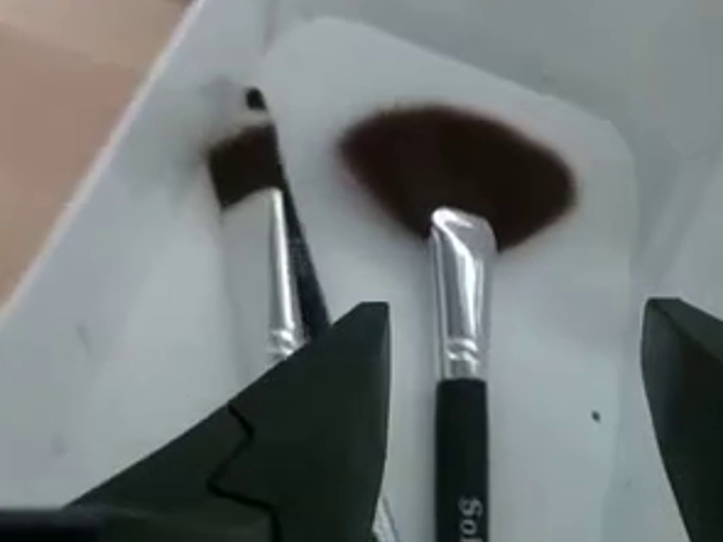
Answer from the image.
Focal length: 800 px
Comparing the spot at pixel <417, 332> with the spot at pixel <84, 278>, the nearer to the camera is the spot at pixel <84, 278>.
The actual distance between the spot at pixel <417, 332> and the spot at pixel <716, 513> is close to 0.13 metres.
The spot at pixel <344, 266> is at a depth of 0.21 metres.
